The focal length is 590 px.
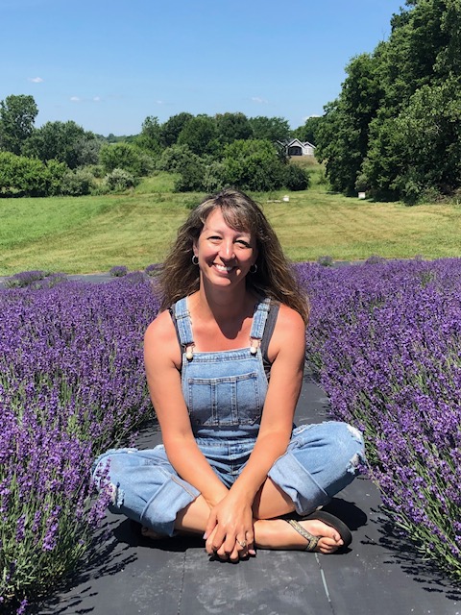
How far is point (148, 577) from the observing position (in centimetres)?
185

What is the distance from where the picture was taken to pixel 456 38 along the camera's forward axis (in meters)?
26.7

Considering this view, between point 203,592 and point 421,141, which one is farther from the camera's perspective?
point 421,141

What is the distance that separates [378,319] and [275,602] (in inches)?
73.7

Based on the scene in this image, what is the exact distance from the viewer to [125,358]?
307 cm

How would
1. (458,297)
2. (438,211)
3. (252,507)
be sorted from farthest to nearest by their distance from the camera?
1. (438,211)
2. (458,297)
3. (252,507)

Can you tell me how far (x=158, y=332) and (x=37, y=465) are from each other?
635 mm

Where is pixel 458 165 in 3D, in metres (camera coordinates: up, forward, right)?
(6.66, 27.92, 10.73)

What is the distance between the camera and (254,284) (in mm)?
2367

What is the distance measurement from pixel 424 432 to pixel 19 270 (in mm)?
13892

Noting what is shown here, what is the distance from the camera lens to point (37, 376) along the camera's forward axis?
2928mm

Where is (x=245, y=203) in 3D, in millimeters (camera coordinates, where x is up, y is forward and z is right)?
(379, 2156, 54)

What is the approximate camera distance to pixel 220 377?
2.14 meters

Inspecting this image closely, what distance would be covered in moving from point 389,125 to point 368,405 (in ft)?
105

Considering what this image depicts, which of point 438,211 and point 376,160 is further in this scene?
point 376,160

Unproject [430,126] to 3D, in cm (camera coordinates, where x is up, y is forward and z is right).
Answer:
(816, 2675, 903)

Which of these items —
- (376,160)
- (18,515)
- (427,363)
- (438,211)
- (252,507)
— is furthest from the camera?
(376,160)

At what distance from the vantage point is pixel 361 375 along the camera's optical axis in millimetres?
2709

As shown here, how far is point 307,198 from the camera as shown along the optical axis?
3431 cm

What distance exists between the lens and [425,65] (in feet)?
99.6

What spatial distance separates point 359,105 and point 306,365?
35.2 metres

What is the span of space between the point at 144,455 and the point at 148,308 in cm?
221

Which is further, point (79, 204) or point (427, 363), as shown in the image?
point (79, 204)
